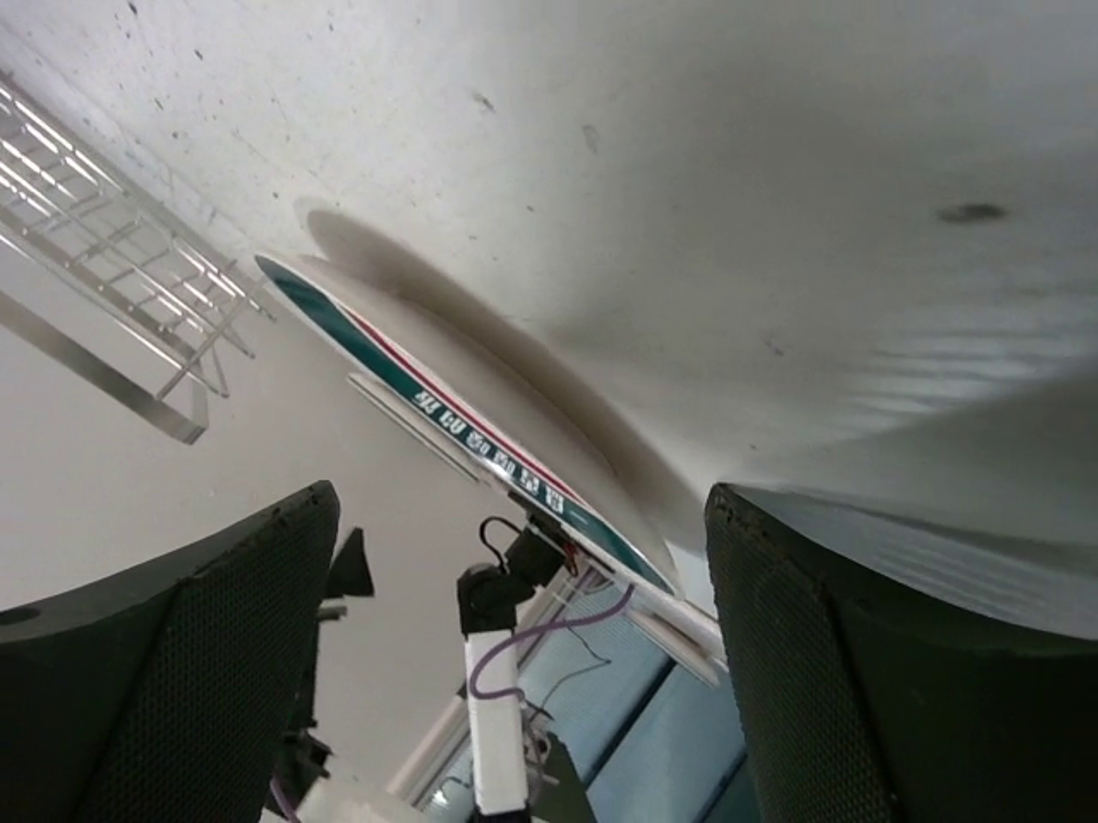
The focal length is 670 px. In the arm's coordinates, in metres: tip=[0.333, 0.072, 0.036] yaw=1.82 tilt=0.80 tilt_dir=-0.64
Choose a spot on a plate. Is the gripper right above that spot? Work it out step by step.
Plate: at (493, 407)
Going straight down, the gripper lands at: (554, 456)
Gap right in the picture ≈ -0.016 m
Gap up in the picture ≈ 0.010 m
Picture right, in the arm's axes = (cos(yaw), sin(yaw)) = (cos(1.82), sin(1.82)) = (-0.247, 0.969)
Picture up, in the arm's axes = (-sin(yaw), cos(yaw)) = (-0.969, -0.247)
Move = gap right · picture right + gap up · picture up = -0.016 · (-0.247, 0.969) + 0.010 · (-0.969, -0.247) = (-0.006, -0.018) m
Target = tip + move = (0.333, 0.072) + (-0.006, -0.018) = (0.327, 0.054) m
Distance to move = √((-0.006)² + (-0.018)²) = 0.019 m
Lined up (within 0.02 m)? 0.019 < 0.02, so yes
